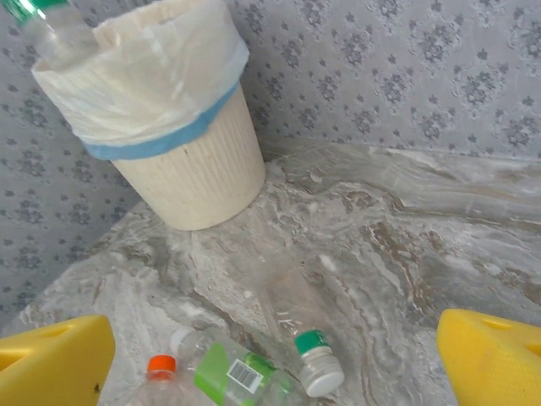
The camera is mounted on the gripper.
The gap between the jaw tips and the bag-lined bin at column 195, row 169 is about 403 mm.
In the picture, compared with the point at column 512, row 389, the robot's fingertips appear higher.
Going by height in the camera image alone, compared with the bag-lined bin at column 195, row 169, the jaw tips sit lower.
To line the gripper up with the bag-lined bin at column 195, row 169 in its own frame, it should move 108 mm to the left and 86 mm down.
